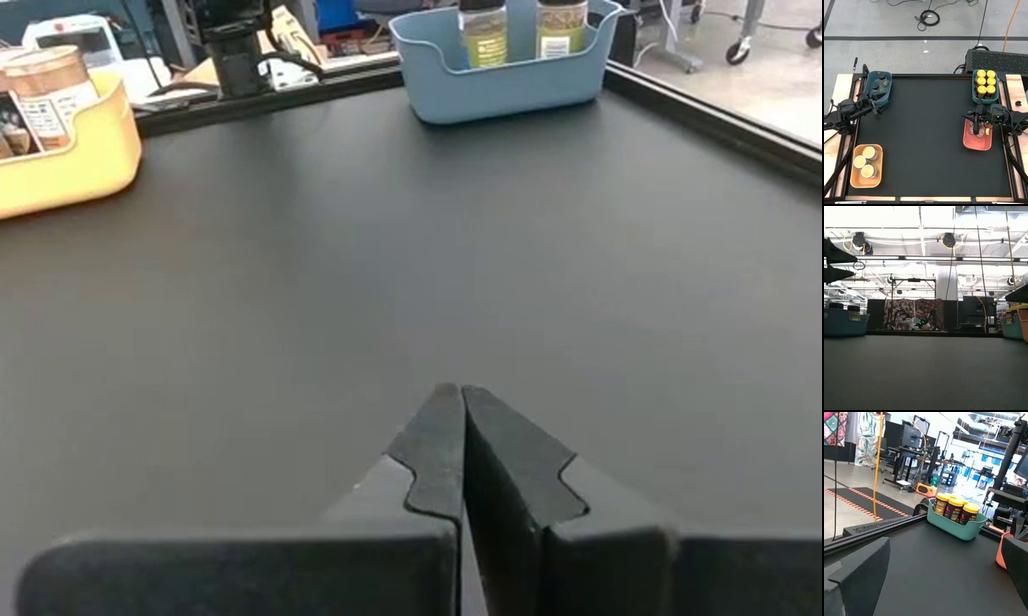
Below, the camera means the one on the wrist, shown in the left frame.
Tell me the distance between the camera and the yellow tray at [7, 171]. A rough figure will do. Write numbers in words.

forty-four centimetres

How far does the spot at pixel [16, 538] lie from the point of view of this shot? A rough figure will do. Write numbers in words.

twenty-two centimetres

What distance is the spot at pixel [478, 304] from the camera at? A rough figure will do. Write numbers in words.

thirty centimetres

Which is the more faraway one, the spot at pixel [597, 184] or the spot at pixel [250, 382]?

the spot at pixel [597, 184]

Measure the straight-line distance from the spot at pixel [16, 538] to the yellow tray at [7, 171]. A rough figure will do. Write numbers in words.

thirty-four centimetres

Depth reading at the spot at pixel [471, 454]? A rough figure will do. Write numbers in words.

nine centimetres

